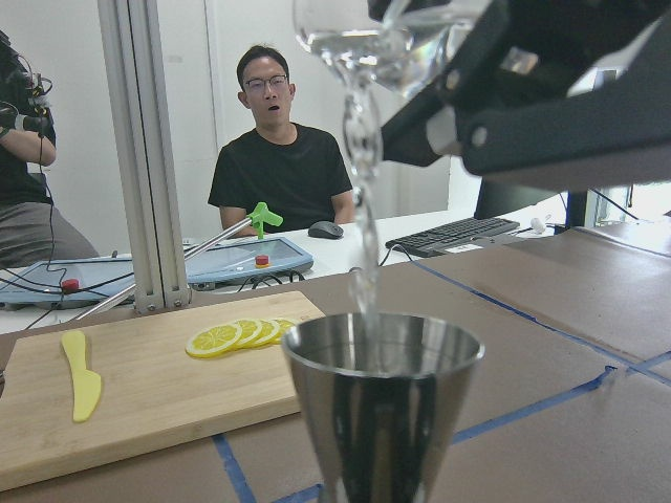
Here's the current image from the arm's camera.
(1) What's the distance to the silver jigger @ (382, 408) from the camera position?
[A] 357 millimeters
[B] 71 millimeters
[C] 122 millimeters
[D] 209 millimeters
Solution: C
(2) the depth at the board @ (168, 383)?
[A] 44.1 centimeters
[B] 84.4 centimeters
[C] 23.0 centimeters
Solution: A
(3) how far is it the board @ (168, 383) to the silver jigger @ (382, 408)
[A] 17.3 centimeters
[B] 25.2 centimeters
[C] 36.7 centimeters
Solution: C
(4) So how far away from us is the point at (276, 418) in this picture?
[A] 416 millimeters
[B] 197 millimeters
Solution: A
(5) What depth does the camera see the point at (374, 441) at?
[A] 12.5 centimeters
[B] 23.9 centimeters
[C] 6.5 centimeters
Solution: A
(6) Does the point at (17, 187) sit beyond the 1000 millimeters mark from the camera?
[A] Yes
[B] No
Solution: A
